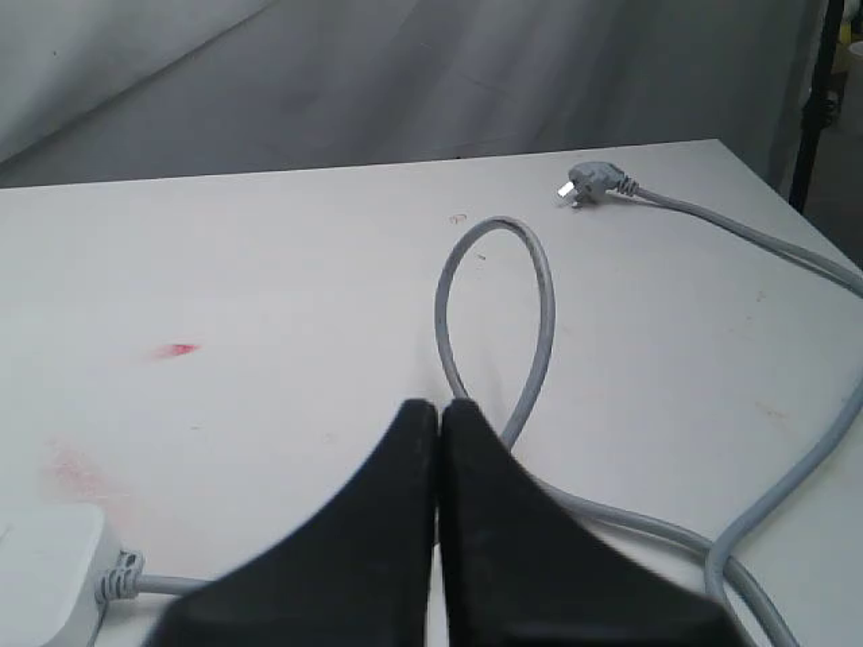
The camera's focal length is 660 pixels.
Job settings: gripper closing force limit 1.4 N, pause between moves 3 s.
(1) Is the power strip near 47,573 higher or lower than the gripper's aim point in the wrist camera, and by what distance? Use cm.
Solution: 12.2 centimetres down
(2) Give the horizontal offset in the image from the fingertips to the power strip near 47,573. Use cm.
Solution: 15.2 centimetres left
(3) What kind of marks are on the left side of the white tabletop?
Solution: There are reddish-pink smudges on it.
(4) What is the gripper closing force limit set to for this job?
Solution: The gripper closing force limit is 1.4 N.
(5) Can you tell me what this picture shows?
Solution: A grey cable with a plug on its end lies looped across a scuffed white tabletop, with part of a white box it connects to at the lower left, grey fabric behind, and the dark gripper in the foreground.
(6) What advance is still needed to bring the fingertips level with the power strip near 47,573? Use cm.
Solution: 11.3 centimetres
